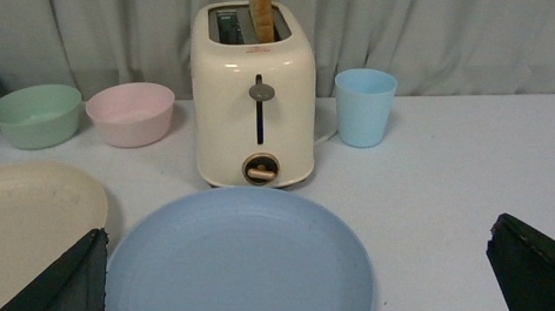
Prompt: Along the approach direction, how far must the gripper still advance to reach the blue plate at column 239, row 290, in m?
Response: Looks like 0.204 m.

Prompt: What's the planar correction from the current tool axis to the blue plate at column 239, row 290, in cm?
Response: You'd move 1.1 cm left and 25.6 cm down.

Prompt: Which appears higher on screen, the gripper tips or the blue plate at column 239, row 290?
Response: In the picture, the gripper tips appear higher than the blue plate at column 239, row 290.

